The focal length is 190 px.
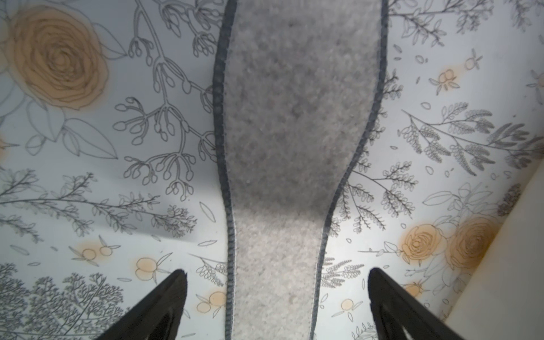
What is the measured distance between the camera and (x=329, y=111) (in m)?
0.101

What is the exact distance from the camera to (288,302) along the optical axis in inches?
5.00

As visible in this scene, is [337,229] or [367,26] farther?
[337,229]

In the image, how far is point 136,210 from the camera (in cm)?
10.4

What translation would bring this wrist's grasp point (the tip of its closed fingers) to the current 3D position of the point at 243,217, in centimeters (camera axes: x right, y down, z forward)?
(-1.7, -2.5, 1.1)

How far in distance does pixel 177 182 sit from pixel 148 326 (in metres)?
0.058

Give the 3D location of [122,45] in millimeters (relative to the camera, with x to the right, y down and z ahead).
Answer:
(-69, -52, 86)

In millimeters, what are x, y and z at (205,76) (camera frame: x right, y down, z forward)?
(-34, -42, 93)

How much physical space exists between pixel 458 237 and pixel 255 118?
0.158m

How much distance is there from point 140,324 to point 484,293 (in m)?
0.193

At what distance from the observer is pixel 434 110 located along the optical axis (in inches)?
4.33

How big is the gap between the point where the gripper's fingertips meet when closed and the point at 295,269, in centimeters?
2.8

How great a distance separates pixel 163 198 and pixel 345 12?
0.129 m

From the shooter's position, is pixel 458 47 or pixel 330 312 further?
pixel 330 312

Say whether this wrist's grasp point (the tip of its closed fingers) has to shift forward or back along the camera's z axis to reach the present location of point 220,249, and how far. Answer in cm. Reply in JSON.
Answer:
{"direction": "forward", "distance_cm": 2.1}

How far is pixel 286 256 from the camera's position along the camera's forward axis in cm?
11.5

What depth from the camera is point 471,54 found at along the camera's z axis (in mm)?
105

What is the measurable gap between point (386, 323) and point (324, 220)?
4.9 cm

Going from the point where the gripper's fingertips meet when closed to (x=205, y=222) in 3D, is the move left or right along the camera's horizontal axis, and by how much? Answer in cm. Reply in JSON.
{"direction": "left", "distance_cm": 4.0}

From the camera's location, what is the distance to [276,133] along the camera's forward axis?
0.099 metres

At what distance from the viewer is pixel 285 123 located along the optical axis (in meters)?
0.098

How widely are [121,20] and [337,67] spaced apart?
3.98 inches

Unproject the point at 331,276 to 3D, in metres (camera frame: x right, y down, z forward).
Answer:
(0.039, 0.068, 0.130)

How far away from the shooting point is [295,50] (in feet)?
0.303
